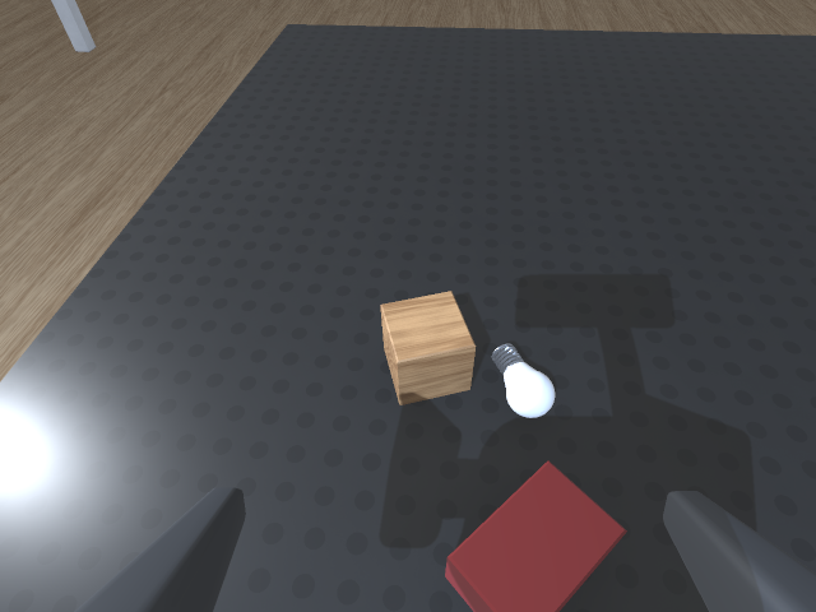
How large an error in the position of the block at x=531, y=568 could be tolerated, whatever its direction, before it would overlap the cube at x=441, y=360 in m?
0.06

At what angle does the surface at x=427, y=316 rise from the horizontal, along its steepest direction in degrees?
0

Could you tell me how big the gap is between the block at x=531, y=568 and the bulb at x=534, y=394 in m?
0.03

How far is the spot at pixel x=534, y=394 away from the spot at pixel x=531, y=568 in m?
0.08

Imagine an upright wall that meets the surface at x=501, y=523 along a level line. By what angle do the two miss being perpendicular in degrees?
0

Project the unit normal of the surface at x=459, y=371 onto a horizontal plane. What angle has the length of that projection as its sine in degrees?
90

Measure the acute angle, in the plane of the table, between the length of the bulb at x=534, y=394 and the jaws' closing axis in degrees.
68

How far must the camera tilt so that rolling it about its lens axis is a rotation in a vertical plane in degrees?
47

